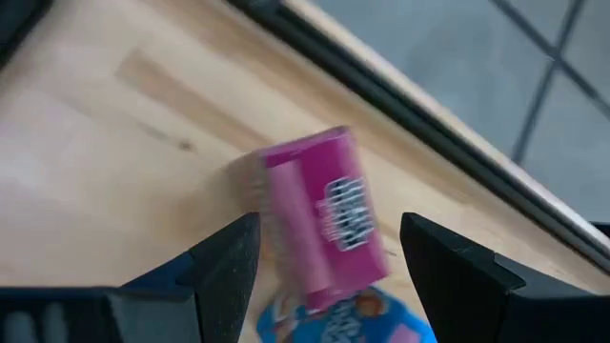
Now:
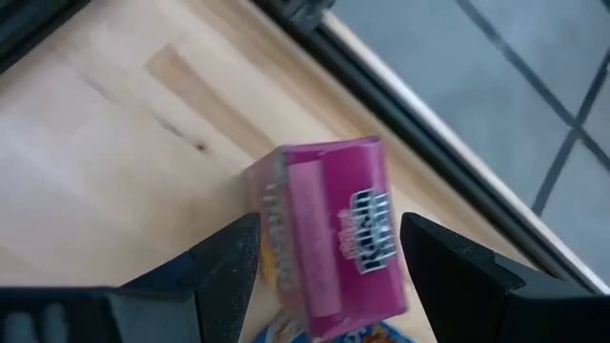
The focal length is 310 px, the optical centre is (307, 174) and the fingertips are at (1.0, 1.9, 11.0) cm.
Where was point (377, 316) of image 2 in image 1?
[364, 283]
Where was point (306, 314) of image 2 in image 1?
[301, 292]
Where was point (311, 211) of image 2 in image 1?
[293, 205]
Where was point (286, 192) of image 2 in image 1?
[270, 191]
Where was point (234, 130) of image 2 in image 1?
[217, 125]
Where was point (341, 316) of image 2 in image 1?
[332, 289]
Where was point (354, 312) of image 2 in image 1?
[343, 284]
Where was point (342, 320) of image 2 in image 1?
[334, 292]
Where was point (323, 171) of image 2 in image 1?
[300, 169]
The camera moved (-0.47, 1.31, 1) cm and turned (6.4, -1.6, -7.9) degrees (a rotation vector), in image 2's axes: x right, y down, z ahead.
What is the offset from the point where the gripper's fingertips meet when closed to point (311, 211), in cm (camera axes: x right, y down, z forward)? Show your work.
In image 1: (293, 205)
Lens distortion: small
Without the rotation = (293, 205) rotated by (-6.4, 1.6, 7.9) degrees = (295, 239)
Shift in y = 239 - 211 = 28 px
Pixels from centre = 239 - 174 = 65 px
Depth = (focal length · move down - pixels from centre · move ahead) / shift = (310 · 1.31 - 65 · 1) / 28 = (406.1 - 65) / 28 = 341.1 / 28 = 12.2 cm
Right of the camera = (x - centre x) · depth / focal length = (311 - 307) · 12.2 / 310 = 0.2 cm
Down from the camera = (y - centre y) · depth / focal length = (211 - 174) · 12.2 / 310 = 1.5 cm
From the fingertips = (right, down, depth) - fingertips = (0.2, 1.5, 12.2) - (1.0, 1.9, 11.0) = (-0.8, -0.4, 1.2) cm
Between the fingers? maybe
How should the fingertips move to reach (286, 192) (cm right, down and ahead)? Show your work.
In image 1: (270, 191)
Lens distortion: small
Without the rotation = (270, 191) rotated by (-6.4, 1.6, 7.9) degrees = (274, 221)
Shift in y = 221 - 192 = 29 px
Pixels from centre = 221 - 174 = 47 px
Depth = (focal length · move down - pixels from centre · move ahead) / shift = (310 · 1.31 - 47 · 1) / 29 = (406.1 - 47) / 29 = 359.1 / 29 = 12.4 cm
Right of the camera = (x - centre x) · depth / focal length = (286 - 307) · 12.4 / 310 = -0.8 cm
Down from the camera = (y - centre y) · depth / focal length = (192 - 174) · 12.4 / 310 = 0.7 cm
From the fingertips = (right, down, depth) - fingertips = (-0.8, 0.7, 12.4) - (1.0, 1.9, 11.0) = (-1.8, -1.2, 1.4) cm
Between the fingers? no
